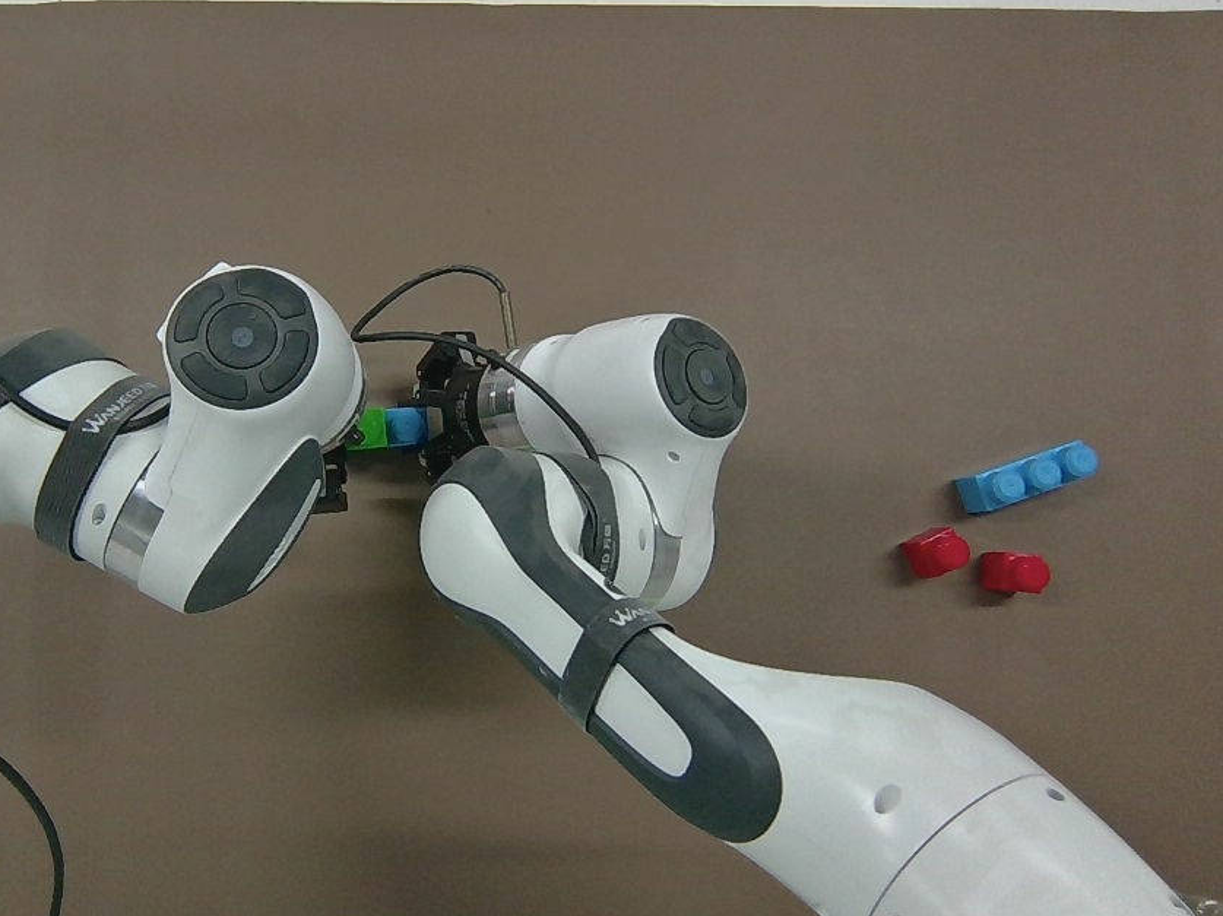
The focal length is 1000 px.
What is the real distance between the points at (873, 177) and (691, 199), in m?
0.162
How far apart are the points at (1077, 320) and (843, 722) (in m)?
0.625
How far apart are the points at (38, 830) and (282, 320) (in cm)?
58.2
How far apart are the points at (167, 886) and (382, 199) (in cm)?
60.3
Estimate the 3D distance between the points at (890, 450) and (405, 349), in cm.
42.3
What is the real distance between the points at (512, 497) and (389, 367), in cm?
37.2
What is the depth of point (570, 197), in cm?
88.2
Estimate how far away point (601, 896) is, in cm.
81.4
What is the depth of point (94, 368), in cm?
50.5
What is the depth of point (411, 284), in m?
0.873
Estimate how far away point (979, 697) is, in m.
0.836
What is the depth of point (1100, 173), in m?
0.883
